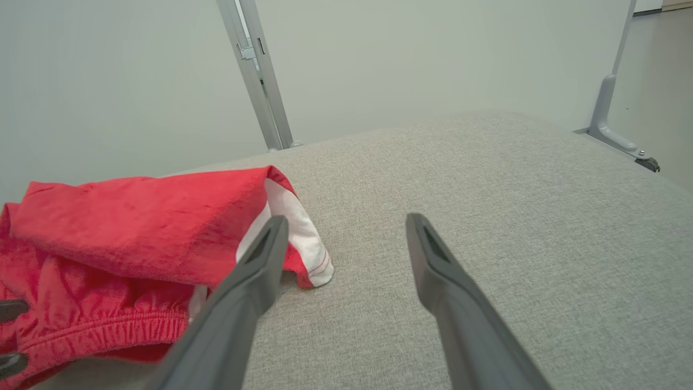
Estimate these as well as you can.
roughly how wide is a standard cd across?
a standard cd is about 12 centimetres across.
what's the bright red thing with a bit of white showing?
a piece of clothing
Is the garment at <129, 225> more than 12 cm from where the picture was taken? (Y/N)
Y
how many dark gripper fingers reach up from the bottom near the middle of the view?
there are two of them.
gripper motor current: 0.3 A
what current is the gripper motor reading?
the gripper motor is reading 0.3 A.
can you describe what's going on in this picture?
a gripper is held over a grey, fabric-like surface with a crumpled red garment lying on the left. pale panels with metal frames stand behind it, and the tips of what looks like another gripper poke in at the left edge.
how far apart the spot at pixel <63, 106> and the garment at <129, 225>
69.7 cm
